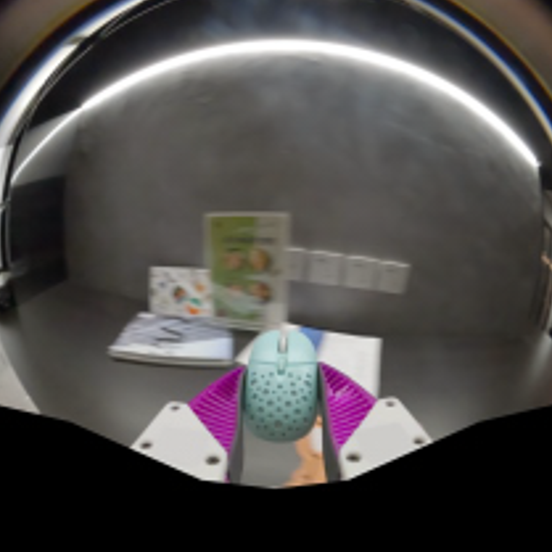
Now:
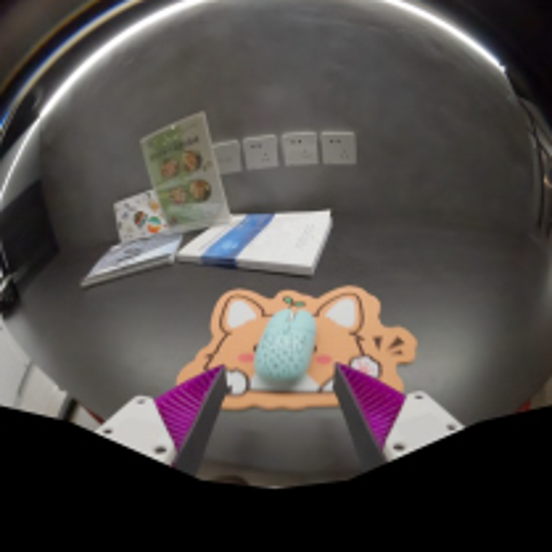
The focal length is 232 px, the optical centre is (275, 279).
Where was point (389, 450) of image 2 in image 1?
on the gripper
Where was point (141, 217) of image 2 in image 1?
[181, 294]
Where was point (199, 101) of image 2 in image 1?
[275, 192]
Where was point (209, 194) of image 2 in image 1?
[269, 300]
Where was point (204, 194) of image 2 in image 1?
[264, 298]
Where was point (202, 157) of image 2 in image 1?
[272, 261]
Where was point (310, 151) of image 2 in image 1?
[367, 276]
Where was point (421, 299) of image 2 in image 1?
[445, 421]
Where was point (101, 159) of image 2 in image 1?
[145, 208]
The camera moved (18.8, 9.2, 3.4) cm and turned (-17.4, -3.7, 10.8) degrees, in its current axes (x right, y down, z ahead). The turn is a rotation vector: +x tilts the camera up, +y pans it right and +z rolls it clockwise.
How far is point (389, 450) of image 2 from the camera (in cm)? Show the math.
Match in image 1: it moves with the camera, so can't triangulate
Depth ≈ 5.7 cm
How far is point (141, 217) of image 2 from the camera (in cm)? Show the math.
Match in image 1: (181, 294)
Lens distortion: too large to triangulate
Depth ≈ 64.7 cm
